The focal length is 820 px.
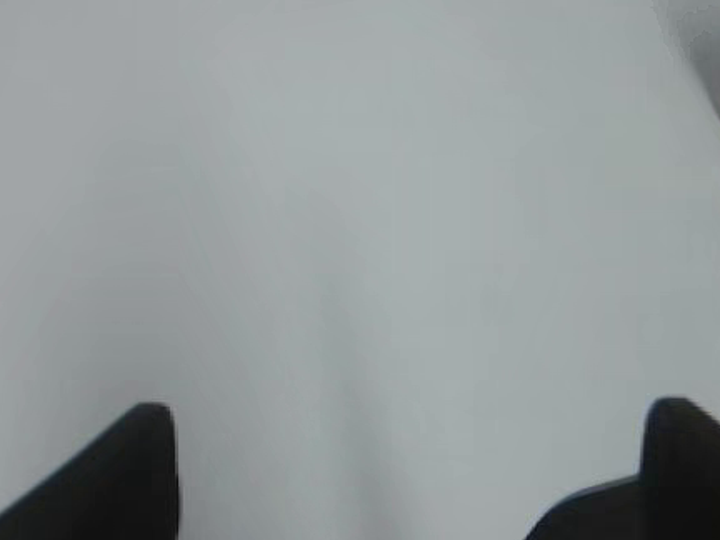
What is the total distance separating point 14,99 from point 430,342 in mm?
257

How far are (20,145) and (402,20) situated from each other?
21.6 centimetres

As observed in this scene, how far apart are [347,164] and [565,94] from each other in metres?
0.127

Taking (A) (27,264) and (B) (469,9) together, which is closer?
(A) (27,264)

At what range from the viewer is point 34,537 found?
0.085m

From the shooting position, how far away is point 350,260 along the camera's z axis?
39.2 centimetres

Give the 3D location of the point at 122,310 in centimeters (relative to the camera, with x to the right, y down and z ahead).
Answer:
(-10.8, 1.8, 38.1)

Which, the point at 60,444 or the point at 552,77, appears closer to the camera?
the point at 60,444

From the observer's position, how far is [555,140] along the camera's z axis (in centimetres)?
42.2

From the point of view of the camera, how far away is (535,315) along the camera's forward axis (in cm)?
37.6

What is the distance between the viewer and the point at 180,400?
36.1cm

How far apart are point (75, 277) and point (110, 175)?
0.189 feet

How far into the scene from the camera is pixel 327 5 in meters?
0.470

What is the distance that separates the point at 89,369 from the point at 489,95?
243mm

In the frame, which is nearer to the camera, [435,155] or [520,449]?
[520,449]

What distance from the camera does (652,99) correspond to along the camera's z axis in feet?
1.424

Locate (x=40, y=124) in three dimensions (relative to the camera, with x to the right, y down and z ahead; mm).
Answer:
(-166, -76, 432)

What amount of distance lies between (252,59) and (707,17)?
262 mm

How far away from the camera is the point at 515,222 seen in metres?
0.400

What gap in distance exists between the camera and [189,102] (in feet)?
1.437

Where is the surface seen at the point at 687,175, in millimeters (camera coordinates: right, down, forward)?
(167, -48, 411)
